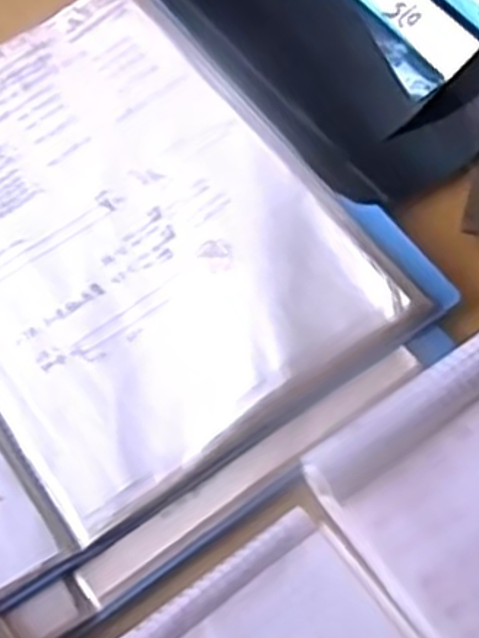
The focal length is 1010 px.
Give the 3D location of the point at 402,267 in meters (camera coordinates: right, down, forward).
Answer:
(0.091, -0.029, 0.564)

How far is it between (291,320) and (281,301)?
0.01 metres

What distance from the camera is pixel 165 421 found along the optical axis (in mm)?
522

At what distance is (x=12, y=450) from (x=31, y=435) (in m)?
0.01

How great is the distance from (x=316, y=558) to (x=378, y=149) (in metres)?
0.27

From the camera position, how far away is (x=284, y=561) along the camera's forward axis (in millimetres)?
501

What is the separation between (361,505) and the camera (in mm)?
503

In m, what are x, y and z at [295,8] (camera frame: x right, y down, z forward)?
(0.038, -0.211, 0.673)

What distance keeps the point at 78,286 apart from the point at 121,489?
123mm

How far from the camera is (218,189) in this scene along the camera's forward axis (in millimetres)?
578

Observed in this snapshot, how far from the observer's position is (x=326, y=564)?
1.633ft

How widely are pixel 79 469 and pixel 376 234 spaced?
0.687 ft

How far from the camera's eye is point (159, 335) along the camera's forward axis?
0.54 meters

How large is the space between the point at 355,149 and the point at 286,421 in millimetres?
206

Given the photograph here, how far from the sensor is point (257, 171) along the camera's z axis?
0.58m

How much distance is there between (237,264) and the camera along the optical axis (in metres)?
0.56

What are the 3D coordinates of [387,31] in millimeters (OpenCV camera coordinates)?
(95, -185, 638)

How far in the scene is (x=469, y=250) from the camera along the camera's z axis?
0.59m
